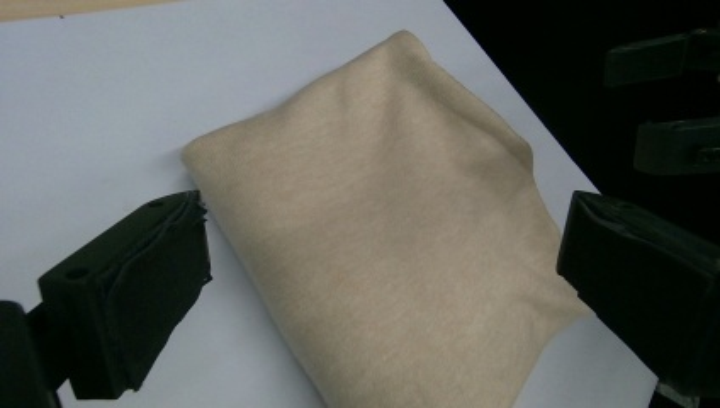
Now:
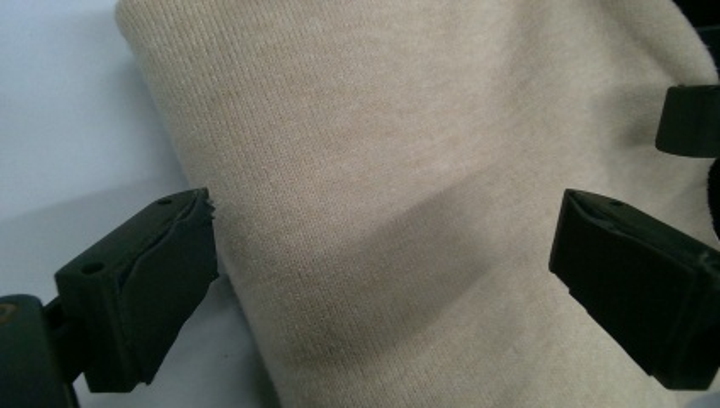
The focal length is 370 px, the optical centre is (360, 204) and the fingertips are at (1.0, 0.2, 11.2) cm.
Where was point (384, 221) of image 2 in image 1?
[314, 229]
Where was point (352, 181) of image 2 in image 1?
[295, 213]
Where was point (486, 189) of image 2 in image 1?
[372, 207]
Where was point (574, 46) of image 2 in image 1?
[419, 122]
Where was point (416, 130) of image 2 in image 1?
[328, 184]
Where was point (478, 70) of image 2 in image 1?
[363, 146]
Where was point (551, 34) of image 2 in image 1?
[404, 119]
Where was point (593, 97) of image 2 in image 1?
[434, 147]
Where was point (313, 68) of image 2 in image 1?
[271, 165]
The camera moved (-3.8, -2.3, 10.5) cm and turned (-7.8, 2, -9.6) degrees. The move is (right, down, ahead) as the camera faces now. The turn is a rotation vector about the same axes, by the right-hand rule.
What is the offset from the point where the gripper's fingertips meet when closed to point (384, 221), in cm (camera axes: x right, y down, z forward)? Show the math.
Match in image 1: (314, 229)
Lens distortion: small
With the camera's turn undone = (314, 229) rotated by (7.8, -2, 9.6) degrees = (301, 170)
Shift in x = 301 - 384 = -83 px
Pixels from centre = 301 - 360 = -59 px
Depth = (focal length * move right - pixels from centre * move ahead) / shift = (370 * (-3.8) - (-59) * 10.5) / (-83) = (-1406 - (-619.5)) / (-83) = -786.5 / (-83) = 9.5 cm
Right of the camera = (x - centre x) * depth / focal length = (384 - 360) * 9.5 / 370 = 0.6 cm
Down from the camera = (y - centre y) * depth / focal length = (221 - 204) * 9.5 / 370 = 0.4 cm
Offset = (right, down, depth) - fingertips = (0.6, 0.4, 9.5) - (1.0, 0.2, 11.2) = (-0.4, 0.2, -1.7) cm
Would closing now pinch that exact spot? yes
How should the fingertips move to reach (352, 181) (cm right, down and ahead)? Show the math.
Match in image 1: (295, 213)
Lens distortion: small
With the camera's turn undone = (295, 213) rotated by (7.8, -2, 9.6) degrees = (285, 150)
Shift in x = 285 - 352 = -67 px
Pixels from centre = 285 - 360 = -75 px
Depth = (focal length * move right - pixels from centre * move ahead) / shift = (370 * (-3.8) - (-75) * 10.5) / (-67) = (-1406 - (-787.5)) / (-67) = -618.5 / (-67) = 9.2 cm
Right of the camera = (x - centre x) * depth / focal length = (352 - 360) * 9.2 / 370 = -0.2 cm
Down from the camera = (y - centre y) * depth / focal length = (181 - 204) * 9.2 / 370 = -0.6 cm
Offset = (right, down, depth) - fingertips = (-0.2, -0.6, 9.2) - (1.0, 0.2, 11.2) = (-1.2, -0.8, -2.0) cm
Would closing now pinch that exact spot? maybe
